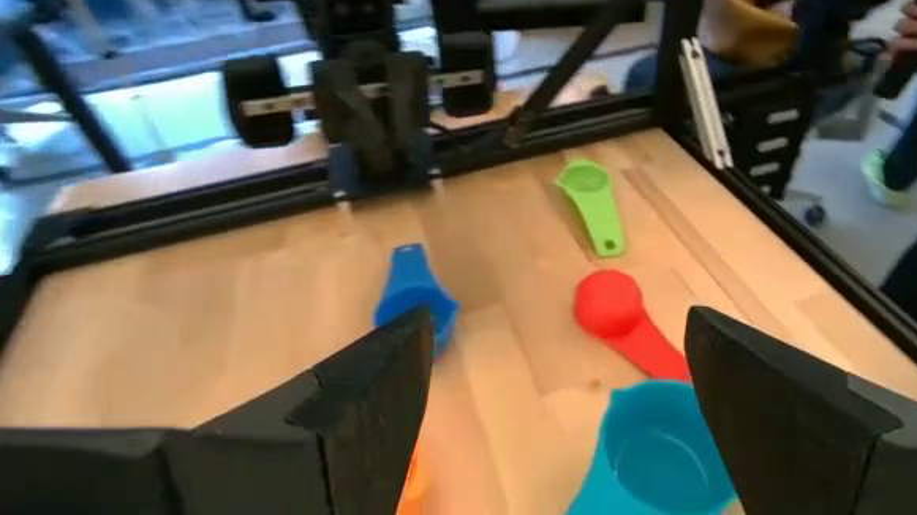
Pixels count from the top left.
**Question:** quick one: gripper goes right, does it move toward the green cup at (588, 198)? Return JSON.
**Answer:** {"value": true}

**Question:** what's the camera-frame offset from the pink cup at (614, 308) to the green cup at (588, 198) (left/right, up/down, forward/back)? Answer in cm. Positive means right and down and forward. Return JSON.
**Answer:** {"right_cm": -0.4, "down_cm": -10.0, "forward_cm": 11.0}

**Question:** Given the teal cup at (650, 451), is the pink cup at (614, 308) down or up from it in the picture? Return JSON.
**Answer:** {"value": "up"}

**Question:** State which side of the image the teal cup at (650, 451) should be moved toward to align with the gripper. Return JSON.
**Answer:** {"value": "left"}

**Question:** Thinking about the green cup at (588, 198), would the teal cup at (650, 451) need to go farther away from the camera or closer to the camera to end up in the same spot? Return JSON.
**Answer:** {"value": "farther"}

